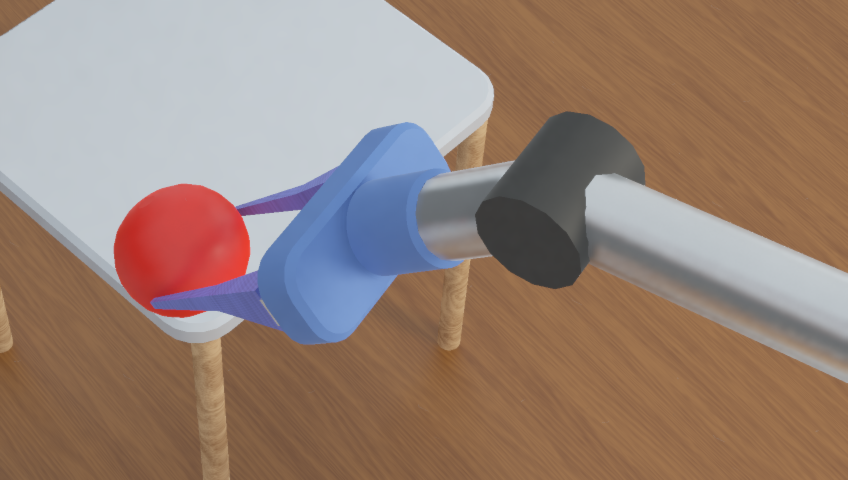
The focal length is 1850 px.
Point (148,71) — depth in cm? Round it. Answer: About 188 cm
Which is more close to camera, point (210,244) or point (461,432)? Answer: Point (210,244)
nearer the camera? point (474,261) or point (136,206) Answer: Point (136,206)
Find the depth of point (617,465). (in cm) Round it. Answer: About 216 cm
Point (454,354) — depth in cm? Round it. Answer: About 224 cm
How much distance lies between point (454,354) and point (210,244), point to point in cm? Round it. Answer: About 129 cm
